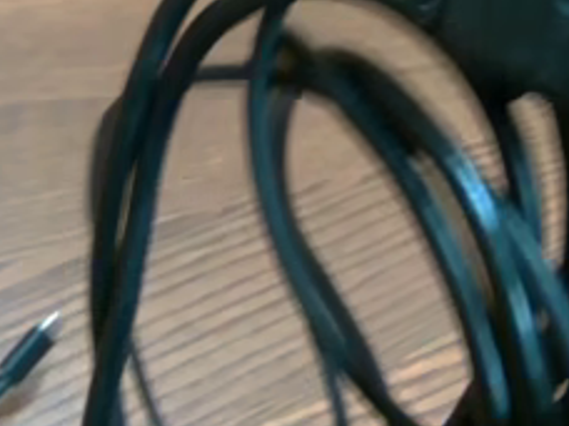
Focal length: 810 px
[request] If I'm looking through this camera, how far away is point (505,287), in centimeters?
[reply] 9.9 centimeters
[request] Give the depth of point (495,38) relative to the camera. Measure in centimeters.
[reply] 9.5 centimeters
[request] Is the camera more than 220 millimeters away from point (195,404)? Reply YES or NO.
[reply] YES
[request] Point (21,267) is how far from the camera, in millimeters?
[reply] 380 millimeters
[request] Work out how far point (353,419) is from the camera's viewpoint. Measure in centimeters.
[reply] 38.8 centimeters
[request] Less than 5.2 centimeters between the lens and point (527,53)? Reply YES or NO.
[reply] NO
